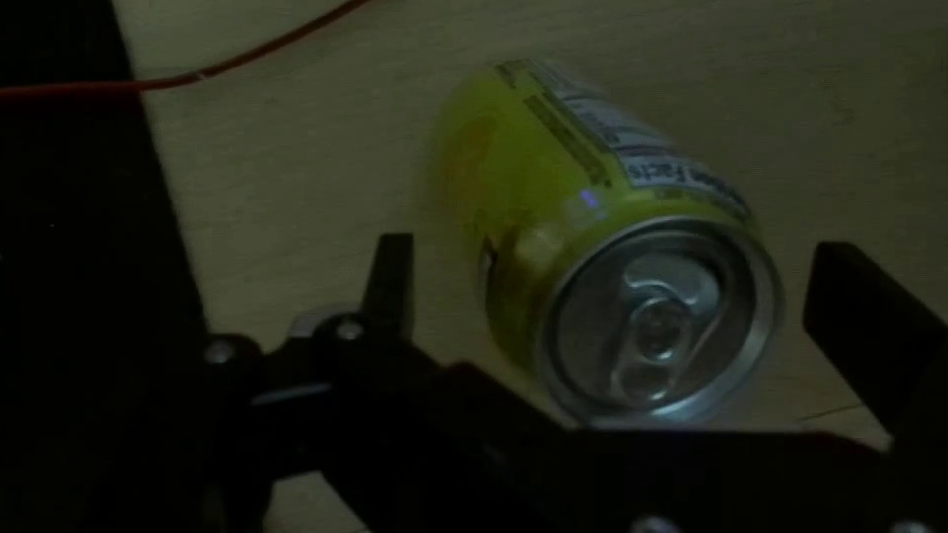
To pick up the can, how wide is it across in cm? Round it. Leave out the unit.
6
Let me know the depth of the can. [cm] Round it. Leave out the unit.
16
